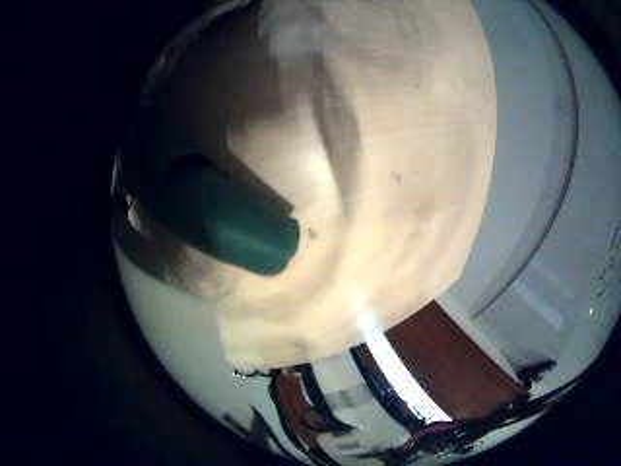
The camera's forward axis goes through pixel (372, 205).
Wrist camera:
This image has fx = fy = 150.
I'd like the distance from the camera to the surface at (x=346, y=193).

~7.7 cm

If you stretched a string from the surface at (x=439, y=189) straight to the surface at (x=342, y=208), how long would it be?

~8.0 cm

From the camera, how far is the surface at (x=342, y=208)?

~7.9 cm

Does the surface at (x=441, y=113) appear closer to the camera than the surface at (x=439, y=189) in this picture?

yep

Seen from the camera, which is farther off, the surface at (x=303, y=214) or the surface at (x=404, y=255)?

the surface at (x=404, y=255)

